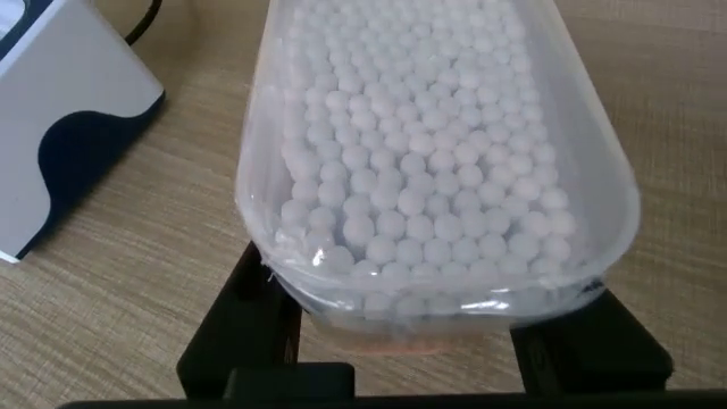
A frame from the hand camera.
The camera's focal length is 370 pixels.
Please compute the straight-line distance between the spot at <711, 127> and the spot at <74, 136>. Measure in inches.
11.1 inches.
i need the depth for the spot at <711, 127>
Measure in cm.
15.4 centimetres.
